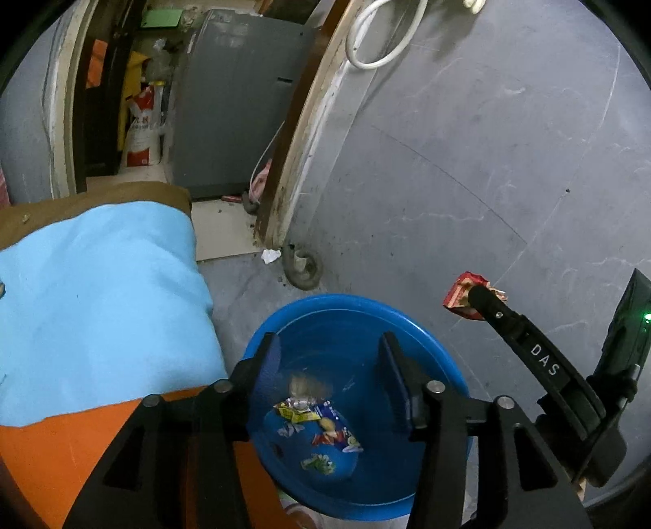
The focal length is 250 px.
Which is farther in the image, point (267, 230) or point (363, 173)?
point (267, 230)

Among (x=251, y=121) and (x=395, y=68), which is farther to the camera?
(x=251, y=121)

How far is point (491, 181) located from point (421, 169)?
0.18 metres

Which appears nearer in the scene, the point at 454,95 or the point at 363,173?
the point at 454,95

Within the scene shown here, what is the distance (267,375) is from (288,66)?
3.517 feet

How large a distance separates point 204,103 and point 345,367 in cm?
96.5

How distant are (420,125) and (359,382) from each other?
0.58 m

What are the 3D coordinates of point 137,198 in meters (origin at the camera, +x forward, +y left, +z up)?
(0.152, 0.154, 0.061)

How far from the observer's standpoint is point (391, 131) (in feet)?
1.86

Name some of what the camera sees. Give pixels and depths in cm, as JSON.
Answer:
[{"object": "blue basin", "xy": [366, 386], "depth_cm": 38.8}, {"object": "grey cabinet", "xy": [236, 101], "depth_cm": 74.1}, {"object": "small white scrap", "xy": [270, 256], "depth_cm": 90.7}]

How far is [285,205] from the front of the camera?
826 mm

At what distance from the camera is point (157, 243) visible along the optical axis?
0.419 ft

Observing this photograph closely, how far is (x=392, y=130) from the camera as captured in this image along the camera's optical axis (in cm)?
56.1

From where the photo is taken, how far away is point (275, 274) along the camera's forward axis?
2.894 ft

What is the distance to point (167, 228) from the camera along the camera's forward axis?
14.5 cm

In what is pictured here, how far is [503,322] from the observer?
12.6 cm

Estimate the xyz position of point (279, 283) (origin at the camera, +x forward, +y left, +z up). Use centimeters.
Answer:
(86.1, 16.5, -3.3)

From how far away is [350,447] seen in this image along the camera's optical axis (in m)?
0.38
